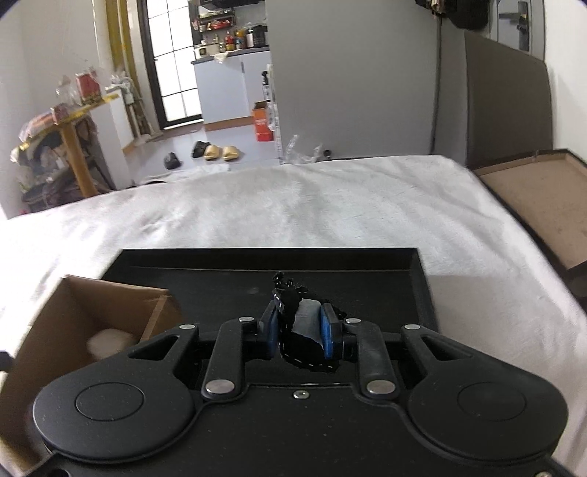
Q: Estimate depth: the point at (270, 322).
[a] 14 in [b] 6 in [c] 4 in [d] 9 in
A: c
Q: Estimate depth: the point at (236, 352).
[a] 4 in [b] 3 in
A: b
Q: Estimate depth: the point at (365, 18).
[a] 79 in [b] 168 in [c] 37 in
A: c
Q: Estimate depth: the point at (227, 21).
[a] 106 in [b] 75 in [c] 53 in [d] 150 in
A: b
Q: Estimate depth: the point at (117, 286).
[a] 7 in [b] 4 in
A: a
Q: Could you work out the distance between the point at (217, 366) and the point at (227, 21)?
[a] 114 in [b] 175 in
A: a
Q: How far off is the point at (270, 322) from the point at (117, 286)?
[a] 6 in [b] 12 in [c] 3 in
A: a
